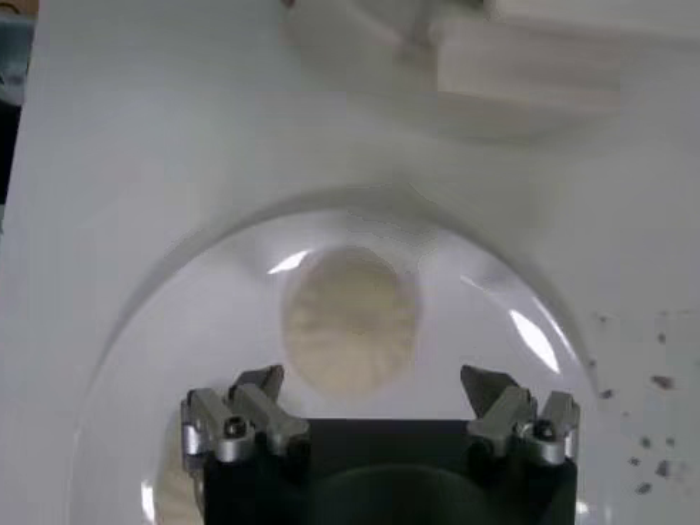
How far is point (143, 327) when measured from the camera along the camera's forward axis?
0.277m

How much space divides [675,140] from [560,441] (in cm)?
29.1

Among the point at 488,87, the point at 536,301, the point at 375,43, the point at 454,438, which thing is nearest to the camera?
the point at 454,438

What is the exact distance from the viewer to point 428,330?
30.3cm

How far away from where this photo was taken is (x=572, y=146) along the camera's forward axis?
0.329 m

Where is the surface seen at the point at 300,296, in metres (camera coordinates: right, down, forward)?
(-0.032, 0.021, 0.298)

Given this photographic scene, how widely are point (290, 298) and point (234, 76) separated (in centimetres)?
15.9

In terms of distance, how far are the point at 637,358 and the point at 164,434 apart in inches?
12.25

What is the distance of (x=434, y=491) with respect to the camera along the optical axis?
12.9 centimetres

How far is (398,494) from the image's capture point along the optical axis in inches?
5.05

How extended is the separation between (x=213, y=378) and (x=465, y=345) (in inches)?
6.37

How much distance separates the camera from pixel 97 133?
312mm

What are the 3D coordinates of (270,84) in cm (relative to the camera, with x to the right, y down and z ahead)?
(-5.5, -12.3, 32.3)

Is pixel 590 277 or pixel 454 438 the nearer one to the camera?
pixel 454 438

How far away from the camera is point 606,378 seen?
30.9 centimetres

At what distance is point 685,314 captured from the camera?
1.043 ft

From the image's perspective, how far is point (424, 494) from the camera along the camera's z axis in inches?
5.04

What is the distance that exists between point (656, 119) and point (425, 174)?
17.7 centimetres

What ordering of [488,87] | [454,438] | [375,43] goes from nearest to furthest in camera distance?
[454,438]
[488,87]
[375,43]

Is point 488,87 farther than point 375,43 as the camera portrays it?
No

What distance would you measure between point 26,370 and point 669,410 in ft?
1.368

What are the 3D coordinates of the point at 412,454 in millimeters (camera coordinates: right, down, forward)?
(20, 61, 148)

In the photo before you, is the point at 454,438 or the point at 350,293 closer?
the point at 454,438
